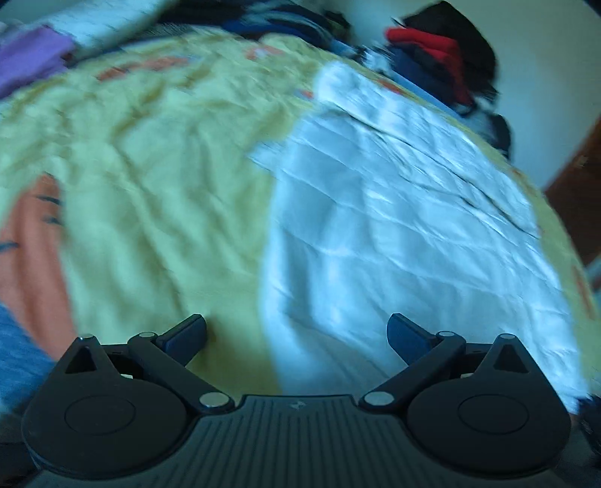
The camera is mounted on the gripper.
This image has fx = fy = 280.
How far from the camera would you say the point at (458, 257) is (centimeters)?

I'd estimate 23.3 cm.

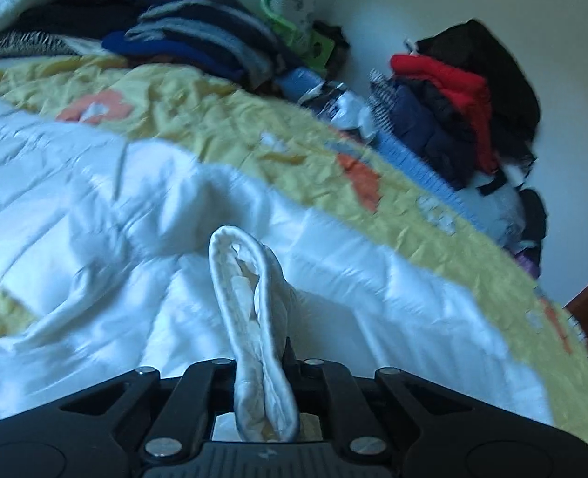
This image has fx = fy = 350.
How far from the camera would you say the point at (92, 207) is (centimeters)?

I'd estimate 17.8 cm.

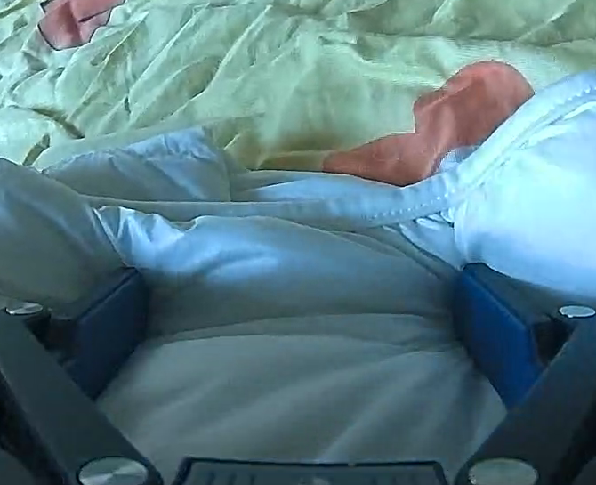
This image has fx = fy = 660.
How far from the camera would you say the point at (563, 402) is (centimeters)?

I'd estimate 7.2 cm.

